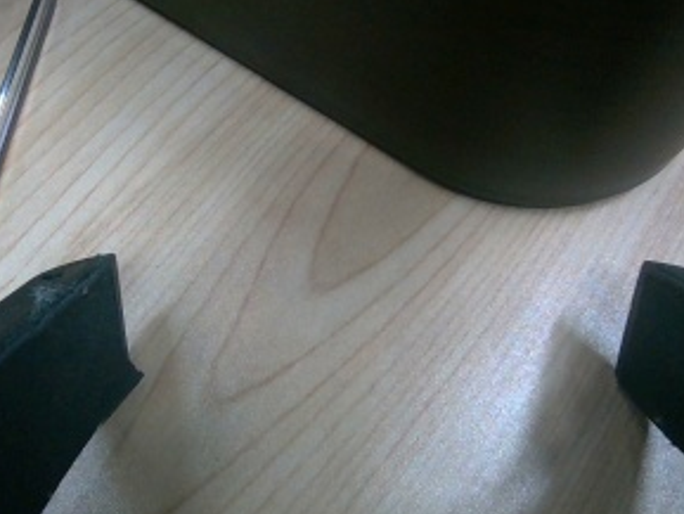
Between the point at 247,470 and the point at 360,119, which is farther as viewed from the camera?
the point at 360,119

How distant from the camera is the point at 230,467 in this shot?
0.286ft

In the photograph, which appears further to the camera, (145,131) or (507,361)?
(145,131)

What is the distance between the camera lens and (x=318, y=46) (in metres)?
0.10

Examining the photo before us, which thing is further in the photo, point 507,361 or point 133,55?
point 133,55

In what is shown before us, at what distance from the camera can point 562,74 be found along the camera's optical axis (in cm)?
7.7

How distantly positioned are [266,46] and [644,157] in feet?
0.26

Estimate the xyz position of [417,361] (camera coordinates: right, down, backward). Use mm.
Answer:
(14, 20, -97)

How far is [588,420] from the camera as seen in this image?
0.305 feet

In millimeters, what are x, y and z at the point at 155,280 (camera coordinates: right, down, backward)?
(-37, 5, -102)

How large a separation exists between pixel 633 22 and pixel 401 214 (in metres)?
0.05

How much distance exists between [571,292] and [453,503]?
0.05 meters

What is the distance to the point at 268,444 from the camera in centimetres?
8.9

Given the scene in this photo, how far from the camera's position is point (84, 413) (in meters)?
0.07

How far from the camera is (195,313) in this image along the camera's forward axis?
9.9 cm

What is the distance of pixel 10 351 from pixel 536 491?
0.08m

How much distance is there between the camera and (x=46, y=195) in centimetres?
10.9

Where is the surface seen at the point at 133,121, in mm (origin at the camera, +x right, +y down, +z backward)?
(-49, -32, -118)

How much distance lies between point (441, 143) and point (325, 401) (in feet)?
0.18

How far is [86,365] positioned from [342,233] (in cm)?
5.5

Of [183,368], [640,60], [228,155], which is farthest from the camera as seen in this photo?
[228,155]

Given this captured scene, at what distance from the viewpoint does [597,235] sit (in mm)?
109

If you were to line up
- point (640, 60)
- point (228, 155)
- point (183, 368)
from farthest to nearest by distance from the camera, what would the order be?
1. point (228, 155)
2. point (183, 368)
3. point (640, 60)
